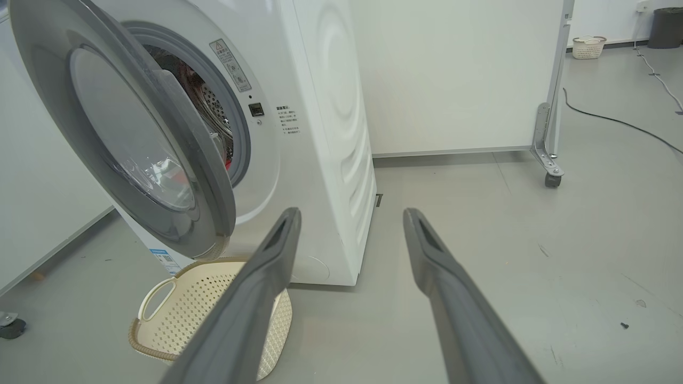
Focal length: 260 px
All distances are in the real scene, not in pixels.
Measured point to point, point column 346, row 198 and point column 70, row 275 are 114.1 cm apart.
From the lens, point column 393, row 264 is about 73.8 cm away.
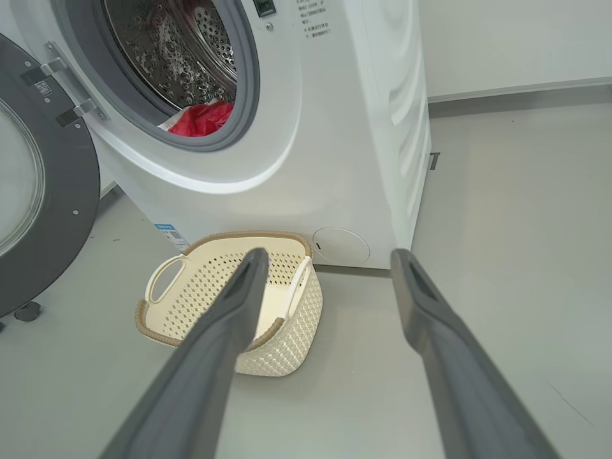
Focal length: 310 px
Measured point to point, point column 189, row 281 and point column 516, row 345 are 59.0 cm apart.
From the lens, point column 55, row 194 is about 53.2 cm away.
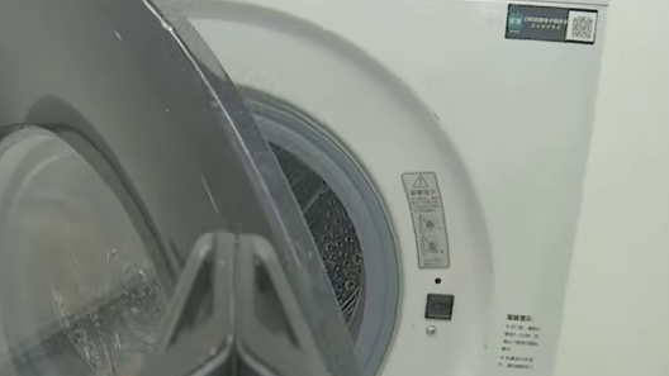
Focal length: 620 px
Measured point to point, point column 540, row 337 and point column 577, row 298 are 73.4 cm apart.
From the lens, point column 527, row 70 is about 48.0 cm away.
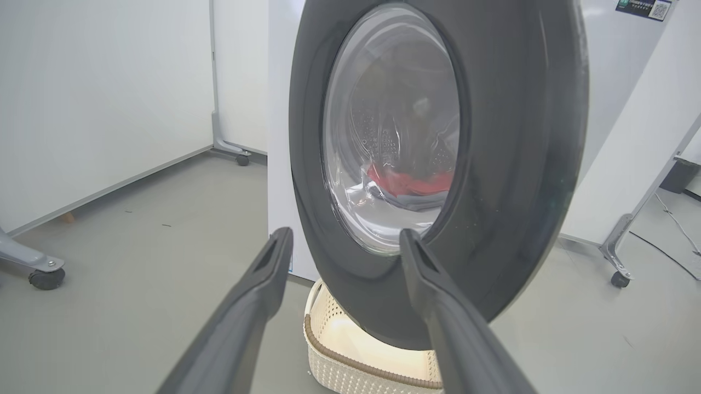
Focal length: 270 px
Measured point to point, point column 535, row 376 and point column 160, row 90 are 144.0 cm apart.
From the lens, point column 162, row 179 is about 109.0 cm away.
